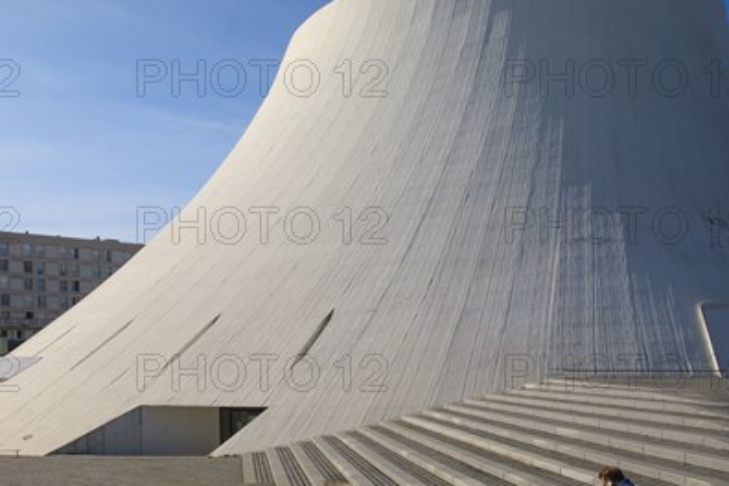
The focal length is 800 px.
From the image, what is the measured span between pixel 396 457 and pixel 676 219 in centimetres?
899

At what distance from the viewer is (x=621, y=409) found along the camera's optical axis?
9.92 metres

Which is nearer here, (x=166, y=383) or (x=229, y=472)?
(x=229, y=472)

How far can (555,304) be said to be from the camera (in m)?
14.4

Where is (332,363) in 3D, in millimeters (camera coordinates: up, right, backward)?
(-2165, -582, -14194)

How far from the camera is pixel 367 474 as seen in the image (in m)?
8.85

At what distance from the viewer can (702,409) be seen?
30.2ft

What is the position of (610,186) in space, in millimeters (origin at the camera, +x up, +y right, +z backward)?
(1102, 4859, -16189)

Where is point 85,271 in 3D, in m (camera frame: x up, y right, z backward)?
(-2.11, -20.66, -57.82)

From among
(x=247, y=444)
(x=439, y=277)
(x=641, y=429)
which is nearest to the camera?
(x=641, y=429)

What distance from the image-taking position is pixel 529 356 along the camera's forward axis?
13.7 m

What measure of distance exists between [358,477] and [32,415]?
913cm

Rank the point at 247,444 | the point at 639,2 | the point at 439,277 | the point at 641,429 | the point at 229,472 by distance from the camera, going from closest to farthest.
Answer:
the point at 641,429, the point at 229,472, the point at 247,444, the point at 439,277, the point at 639,2

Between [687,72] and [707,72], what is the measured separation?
2.37ft

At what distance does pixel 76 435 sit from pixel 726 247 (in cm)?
1271

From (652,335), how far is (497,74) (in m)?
7.03

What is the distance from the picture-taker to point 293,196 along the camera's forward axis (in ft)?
59.1

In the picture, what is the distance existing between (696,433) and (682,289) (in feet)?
23.4

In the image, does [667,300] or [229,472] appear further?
[667,300]

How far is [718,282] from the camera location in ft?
49.3

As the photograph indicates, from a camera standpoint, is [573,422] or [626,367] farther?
[626,367]

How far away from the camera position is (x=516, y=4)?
18.8 meters

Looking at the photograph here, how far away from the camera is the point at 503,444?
29.6 feet
